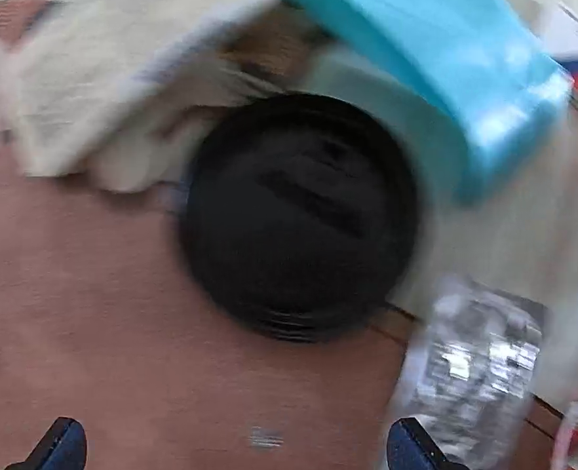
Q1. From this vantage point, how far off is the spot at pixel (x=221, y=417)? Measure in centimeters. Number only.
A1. 14.1

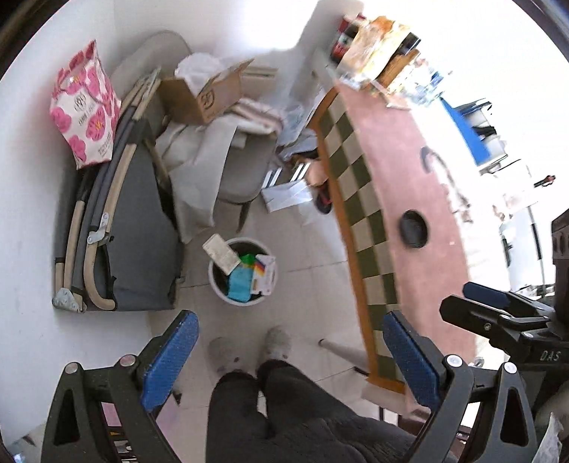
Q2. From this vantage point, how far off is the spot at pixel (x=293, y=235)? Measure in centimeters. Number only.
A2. 117.2

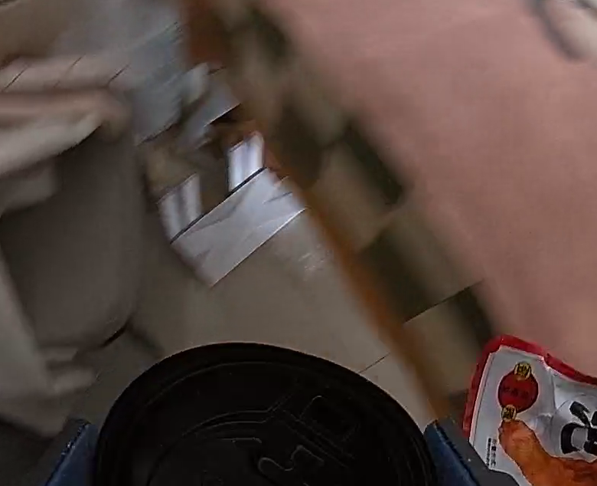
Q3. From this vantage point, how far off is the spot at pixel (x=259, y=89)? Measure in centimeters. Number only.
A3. 43.3

